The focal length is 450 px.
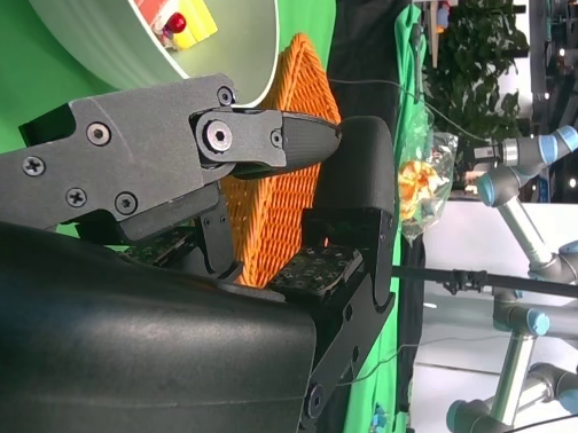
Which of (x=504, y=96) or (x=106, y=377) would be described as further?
(x=504, y=96)

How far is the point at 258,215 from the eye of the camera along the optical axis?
373mm

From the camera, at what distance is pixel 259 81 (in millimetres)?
343

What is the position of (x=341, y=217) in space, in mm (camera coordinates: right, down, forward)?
(18, 0, 153)

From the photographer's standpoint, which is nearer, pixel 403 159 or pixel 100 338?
pixel 100 338

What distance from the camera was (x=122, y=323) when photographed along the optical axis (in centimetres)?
7.1

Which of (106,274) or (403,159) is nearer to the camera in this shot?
(106,274)

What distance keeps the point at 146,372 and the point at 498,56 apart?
4.733 metres

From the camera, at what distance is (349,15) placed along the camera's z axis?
1.140m

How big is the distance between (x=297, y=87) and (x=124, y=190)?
0.438m

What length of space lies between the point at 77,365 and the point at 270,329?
0.037 metres

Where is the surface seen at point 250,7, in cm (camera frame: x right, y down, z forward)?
(-3.0, -16.7, 35.6)

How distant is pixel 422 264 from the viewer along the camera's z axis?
1.300 meters

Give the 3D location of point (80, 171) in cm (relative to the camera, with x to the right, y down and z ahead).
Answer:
(-4.1, -0.9, 9.0)

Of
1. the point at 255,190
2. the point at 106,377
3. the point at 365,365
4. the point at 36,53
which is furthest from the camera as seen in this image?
the point at 365,365

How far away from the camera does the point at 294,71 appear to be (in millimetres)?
440

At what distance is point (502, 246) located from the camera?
6.217ft

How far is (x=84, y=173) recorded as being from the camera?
9.1 centimetres

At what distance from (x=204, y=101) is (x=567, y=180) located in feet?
20.338

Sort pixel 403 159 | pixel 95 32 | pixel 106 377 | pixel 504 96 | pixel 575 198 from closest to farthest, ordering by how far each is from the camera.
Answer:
pixel 106 377
pixel 95 32
pixel 403 159
pixel 504 96
pixel 575 198

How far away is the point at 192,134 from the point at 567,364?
1.885m

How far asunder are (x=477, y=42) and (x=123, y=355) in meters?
4.747

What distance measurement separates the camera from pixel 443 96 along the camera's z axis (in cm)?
411.5
